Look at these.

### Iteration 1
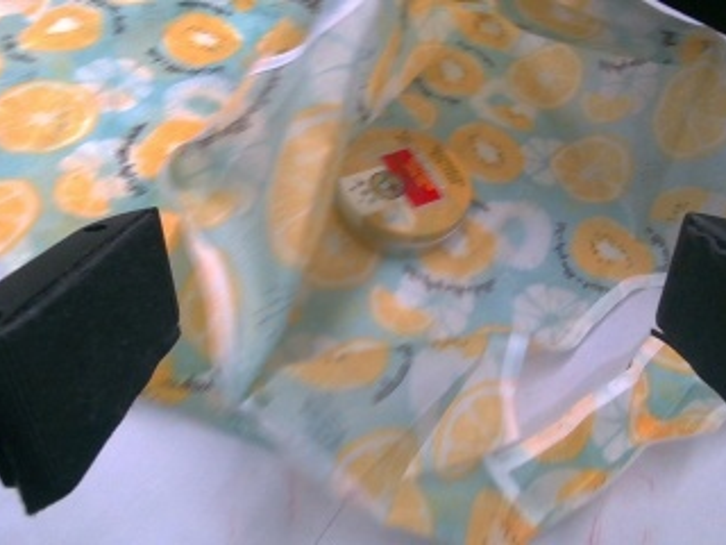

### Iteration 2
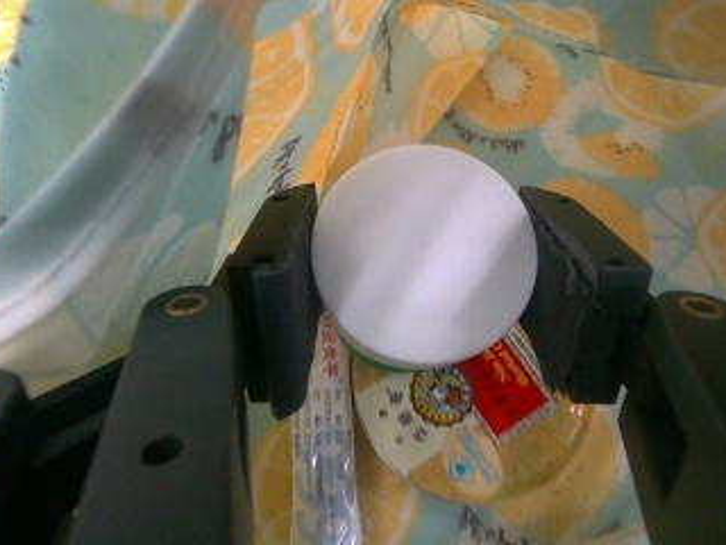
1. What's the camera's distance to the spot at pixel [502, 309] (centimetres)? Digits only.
8.1
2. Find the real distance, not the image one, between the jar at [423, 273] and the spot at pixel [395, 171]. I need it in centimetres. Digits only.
1.9
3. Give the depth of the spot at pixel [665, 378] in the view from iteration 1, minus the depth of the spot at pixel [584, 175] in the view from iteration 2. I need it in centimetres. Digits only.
6.2
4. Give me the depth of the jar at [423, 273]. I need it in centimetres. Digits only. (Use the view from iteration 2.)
8.0
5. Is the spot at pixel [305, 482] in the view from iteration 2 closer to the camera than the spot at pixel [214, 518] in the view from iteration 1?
yes
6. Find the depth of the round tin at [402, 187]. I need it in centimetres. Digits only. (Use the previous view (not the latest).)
25.2
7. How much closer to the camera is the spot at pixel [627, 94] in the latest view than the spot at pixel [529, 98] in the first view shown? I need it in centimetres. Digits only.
13.9
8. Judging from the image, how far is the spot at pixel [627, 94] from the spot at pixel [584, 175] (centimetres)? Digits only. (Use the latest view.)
4.1
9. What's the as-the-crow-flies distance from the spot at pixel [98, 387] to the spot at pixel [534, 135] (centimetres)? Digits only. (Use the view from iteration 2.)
17.1
